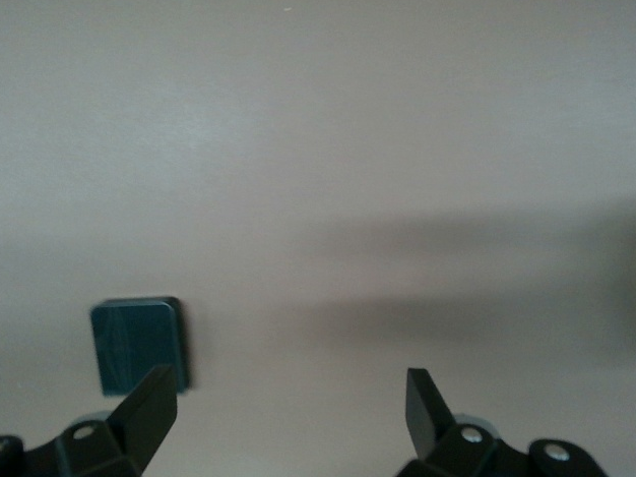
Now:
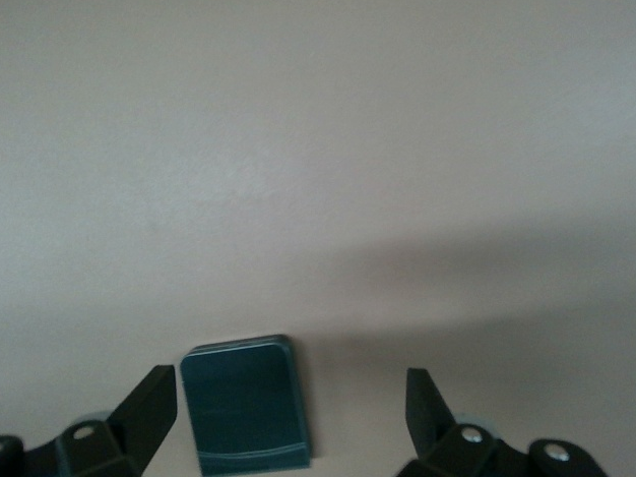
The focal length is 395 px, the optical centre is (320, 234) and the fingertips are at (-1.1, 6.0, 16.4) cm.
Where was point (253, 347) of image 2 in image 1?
[148, 305]
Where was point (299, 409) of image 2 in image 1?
[178, 354]
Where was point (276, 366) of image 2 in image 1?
[164, 322]
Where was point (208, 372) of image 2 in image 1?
[114, 321]
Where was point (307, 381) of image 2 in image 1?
[189, 335]
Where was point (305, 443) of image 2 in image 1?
[181, 378]
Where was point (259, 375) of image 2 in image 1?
[151, 326]
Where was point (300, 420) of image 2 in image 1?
[178, 362]
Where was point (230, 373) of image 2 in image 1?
[129, 323]
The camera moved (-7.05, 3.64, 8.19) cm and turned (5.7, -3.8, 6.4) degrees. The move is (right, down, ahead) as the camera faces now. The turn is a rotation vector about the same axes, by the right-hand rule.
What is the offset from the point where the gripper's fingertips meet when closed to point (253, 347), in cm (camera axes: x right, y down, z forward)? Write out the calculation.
Same point in image 1: (148, 305)
Lens distortion: small
With the camera's turn undone = (148, 305) rotated by (-5.7, 3.8, -6.4) degrees = (185, 361)
Parallax in x = 185 - 253 = -68 px
Pixels from centre = 185 - 320 = -135 px
Depth = (focal length · move right - pixels from centre · move ahead) / parallax = (395 · (-7.05) - (-135) · 8.19) / (-68) = (-2784.75 - (-1105.65)) / (-68) = -1679.1 / (-68) = 24.7 cm
Right of the camera = (x - centre x) · depth / focal length = (253 - 320) · 24.7 / 395 = -4.2 cm
Down from the camera = (y - centre y) · depth / focal length = (347 - 234) · 24.7 / 395 = 7.1 cm
From the fingertips = (right, down, depth) - fingertips = (-4.2, 7.1, 24.7) - (-1.1, 6.0, 16.4) = (-3.1, 1.1, 8.3) cm
If I closed now, would that point be between the fingertips? no
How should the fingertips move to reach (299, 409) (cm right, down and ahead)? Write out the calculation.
Same point in image 1: (178, 354)
Lens distortion: small
With the camera's turn undone = (178, 354) rotated by (-5.7, 3.8, -6.4) degrees = (219, 409)
Parallax in x = 219 - 299 = -80 px
Pixels from centre = 219 - 320 = -101 px
Depth = (focal length · move right - pixels from centre · move ahead) / parallax = (395 · (-7.05) - (-101) · 8.19) / (-80) = (-2784.75 - (-827.19)) / (-80) = -1957.56 / (-80) = 24.5 cm
Right of the camera = (x - centre x) · depth / focal length = (299 - 320) · 24.5 / 395 = -1.3 cm
Down from the camera = (y - centre y) · depth / focal length = (409 - 234) · 24.5 / 395 = 10.9 cm
From the fingertips = (right, down, depth) - fingertips = (-1.3, 10.9, 24.5) - (-1.1, 6.0, 16.4) = (-0.2, 4.9, 8.1) cm
If I closed now, would that point be between the fingertips? no
